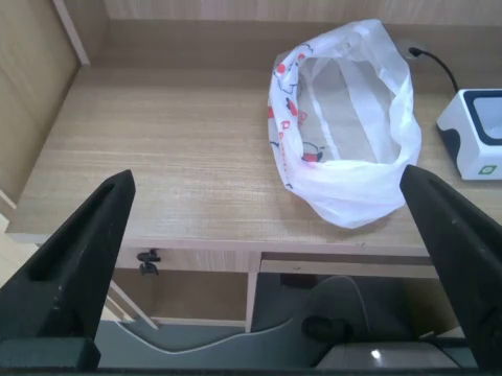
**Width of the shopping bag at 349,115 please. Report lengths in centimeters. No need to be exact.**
About 21 centimeters.

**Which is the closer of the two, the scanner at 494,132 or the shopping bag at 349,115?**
The scanner.

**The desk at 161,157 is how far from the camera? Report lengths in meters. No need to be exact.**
About 0.49 meters.

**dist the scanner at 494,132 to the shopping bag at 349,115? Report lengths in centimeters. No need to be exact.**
About 18 centimeters.

